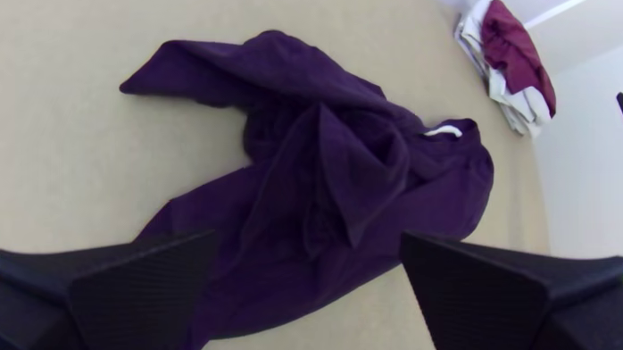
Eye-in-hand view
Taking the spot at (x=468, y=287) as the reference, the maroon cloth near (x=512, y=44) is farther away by 41 centimetres.
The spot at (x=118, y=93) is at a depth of 22 centimetres.
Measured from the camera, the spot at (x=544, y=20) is 76 centimetres away.
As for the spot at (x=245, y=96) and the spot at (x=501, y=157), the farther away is the spot at (x=501, y=157).
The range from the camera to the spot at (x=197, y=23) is 27 centimetres.
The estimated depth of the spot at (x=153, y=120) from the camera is 24 centimetres.
